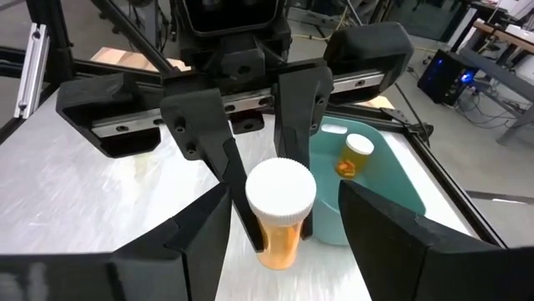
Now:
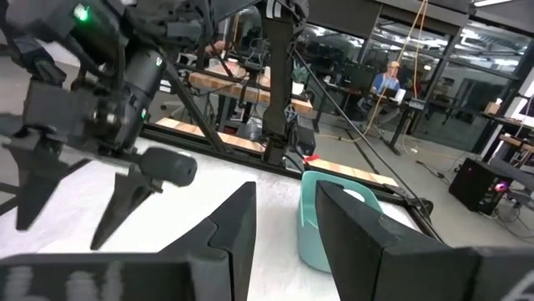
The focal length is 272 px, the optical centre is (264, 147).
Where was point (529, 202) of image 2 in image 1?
[487, 89]
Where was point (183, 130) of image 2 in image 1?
[132, 65]
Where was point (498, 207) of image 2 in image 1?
[460, 97]
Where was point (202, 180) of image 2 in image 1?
[171, 141]
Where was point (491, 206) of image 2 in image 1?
[454, 96]
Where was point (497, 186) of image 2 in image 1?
[463, 77]
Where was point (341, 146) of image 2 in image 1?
[312, 46]
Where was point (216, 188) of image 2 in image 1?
hidden
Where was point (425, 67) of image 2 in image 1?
out of view
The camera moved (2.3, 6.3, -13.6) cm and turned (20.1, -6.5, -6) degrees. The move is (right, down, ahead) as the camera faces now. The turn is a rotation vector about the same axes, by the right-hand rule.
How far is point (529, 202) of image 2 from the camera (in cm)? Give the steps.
In image 1: (487, 89)
Lens distortion: small
Corrected for the turn = (487, 89) rotated by (-20.1, 6.5, 6) degrees = (545, 213)
Shift in x = 545 - 529 = 16 px
Pixels from centre = 545 - 264 = 281 px
Depth = (focal length · move right - pixels from centre · move ahead) / shift = (272 · 2.3 - 281 · (-13.6)) / 16 = (625.6 - (-3821.6)) / 16 = 4447.2 / 16 = 277.9 cm
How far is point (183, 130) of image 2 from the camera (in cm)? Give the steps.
In image 1: (132, 65)
Lens distortion: small
Corrected for the turn = (132, 65) rotated by (-20.1, 6.5, 6) degrees = (177, 154)
Shift in y = 154 - 130 = 24 px
Pixels from centre = 154 - 147 = 7 px
Depth = (focal length · move down - pixels from centre · move ahead) / shift = (272 · 6.3 - 7 · (-13.6)) / 24 = (1713.6 - (-95.2)) / 24 = 1808.8 / 24 = 75.4 cm
